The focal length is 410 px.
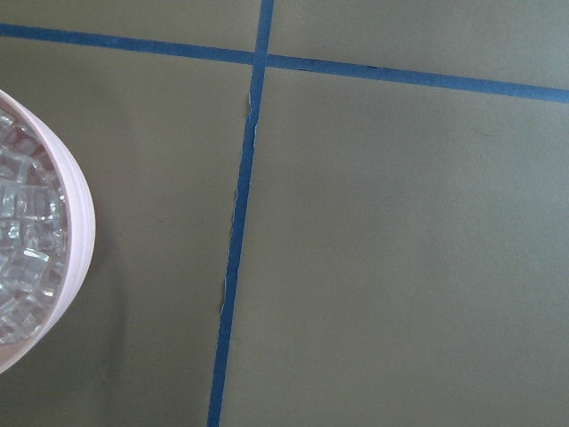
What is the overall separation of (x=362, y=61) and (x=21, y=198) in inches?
10.67

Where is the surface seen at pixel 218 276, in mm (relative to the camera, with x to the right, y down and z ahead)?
(-55, 52, 333)

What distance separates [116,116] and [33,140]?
64mm

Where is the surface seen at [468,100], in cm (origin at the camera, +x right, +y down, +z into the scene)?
(14.6, -8.9, 32.8)

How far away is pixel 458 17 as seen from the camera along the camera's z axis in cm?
32.7

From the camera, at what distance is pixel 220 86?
1.086 ft

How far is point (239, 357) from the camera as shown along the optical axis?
0.333 meters

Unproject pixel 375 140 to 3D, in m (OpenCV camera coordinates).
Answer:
(0.072, -0.058, 0.329)

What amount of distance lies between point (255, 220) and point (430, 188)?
0.468 feet

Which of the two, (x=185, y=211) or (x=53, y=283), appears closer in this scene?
(x=53, y=283)

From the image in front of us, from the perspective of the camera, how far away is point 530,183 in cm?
32.8

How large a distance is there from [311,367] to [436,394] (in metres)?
0.103

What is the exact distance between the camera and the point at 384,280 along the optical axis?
1.085 ft

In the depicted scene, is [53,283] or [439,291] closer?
[53,283]

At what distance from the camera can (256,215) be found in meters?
0.332

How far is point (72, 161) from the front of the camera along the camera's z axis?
0.881ft

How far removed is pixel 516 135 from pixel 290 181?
18.4cm

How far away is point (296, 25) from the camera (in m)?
0.330

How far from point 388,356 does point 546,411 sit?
0.441 feet

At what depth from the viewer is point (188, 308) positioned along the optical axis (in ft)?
1.093
